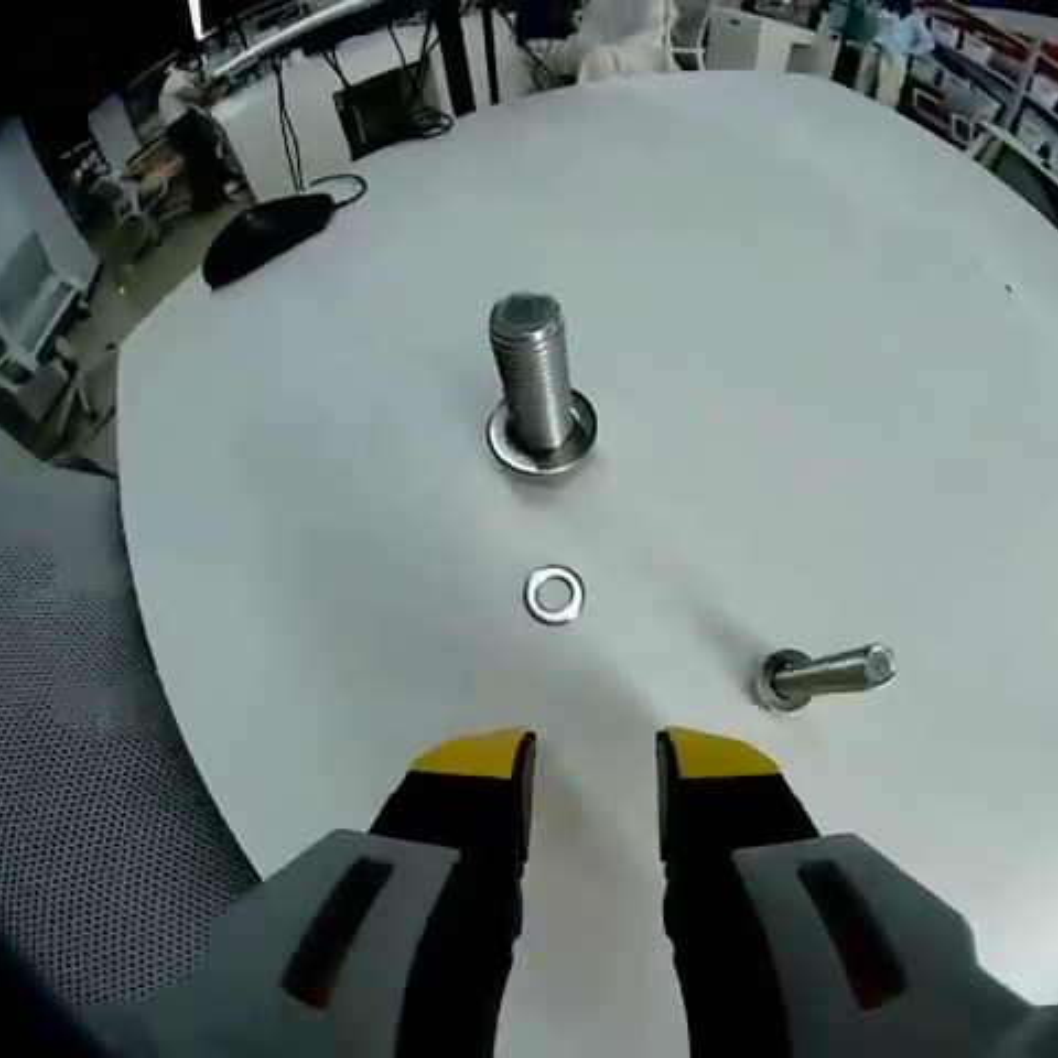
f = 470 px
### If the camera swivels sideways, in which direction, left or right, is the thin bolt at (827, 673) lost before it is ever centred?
Left

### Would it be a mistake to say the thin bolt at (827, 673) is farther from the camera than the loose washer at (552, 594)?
Yes

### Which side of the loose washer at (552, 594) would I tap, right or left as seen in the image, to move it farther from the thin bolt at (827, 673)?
Right

